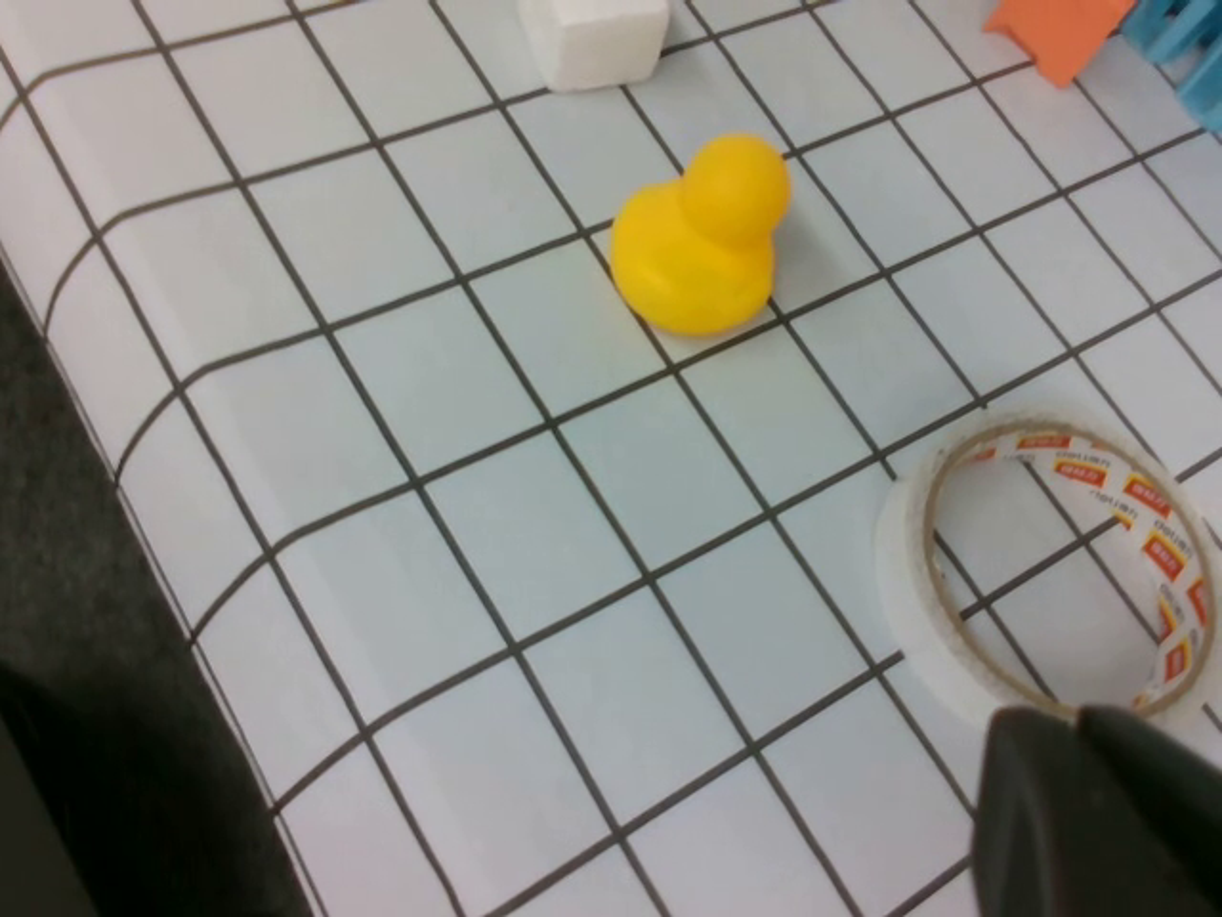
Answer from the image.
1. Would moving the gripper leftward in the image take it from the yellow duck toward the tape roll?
no
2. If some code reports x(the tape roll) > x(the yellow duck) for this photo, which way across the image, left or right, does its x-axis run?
right
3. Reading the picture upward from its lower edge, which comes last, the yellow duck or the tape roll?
the yellow duck
